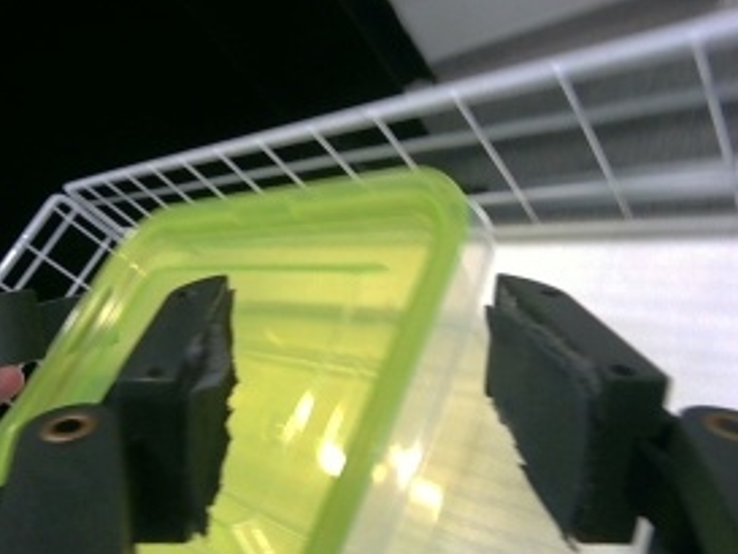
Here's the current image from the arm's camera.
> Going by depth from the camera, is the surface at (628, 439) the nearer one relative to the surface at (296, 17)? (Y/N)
Y
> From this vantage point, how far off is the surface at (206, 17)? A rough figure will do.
1272 millimetres
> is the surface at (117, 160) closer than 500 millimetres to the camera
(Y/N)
N
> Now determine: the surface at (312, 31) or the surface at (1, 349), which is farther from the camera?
the surface at (312, 31)
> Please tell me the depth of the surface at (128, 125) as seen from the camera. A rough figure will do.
1178 millimetres
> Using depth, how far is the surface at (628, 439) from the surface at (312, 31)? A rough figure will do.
1235 millimetres
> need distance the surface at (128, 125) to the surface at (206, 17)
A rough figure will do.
308 millimetres
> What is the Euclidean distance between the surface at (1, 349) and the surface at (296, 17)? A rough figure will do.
1138 millimetres
